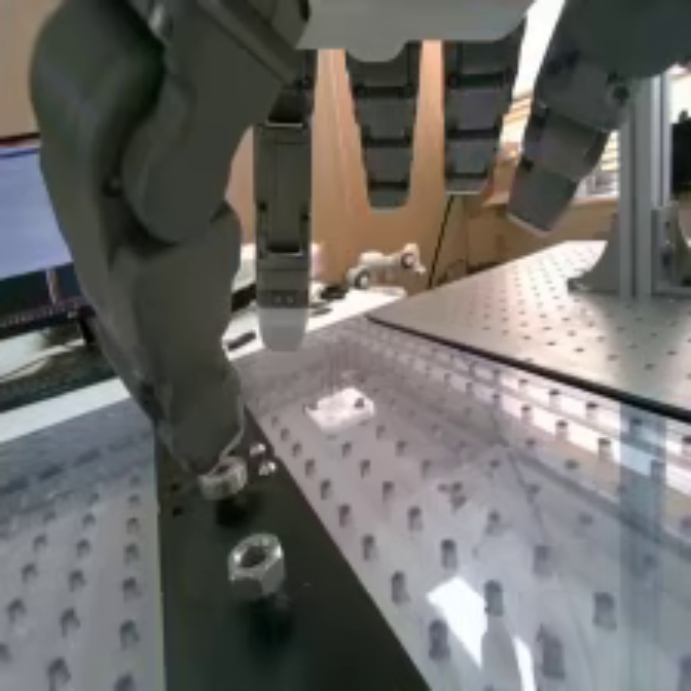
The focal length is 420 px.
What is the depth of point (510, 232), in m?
3.033
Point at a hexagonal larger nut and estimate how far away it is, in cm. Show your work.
Location: (254, 566)
Opposite edges: (229, 567), (285, 567)
Span in pixels = 285 - 229 = 56 px
Physical span ≈ 1.9 cm
Depth = focal length × physical span / span in pixels = 420 × 1.9 / 56 = 14.2 cm
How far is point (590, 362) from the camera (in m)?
0.293
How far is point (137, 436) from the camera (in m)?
0.343
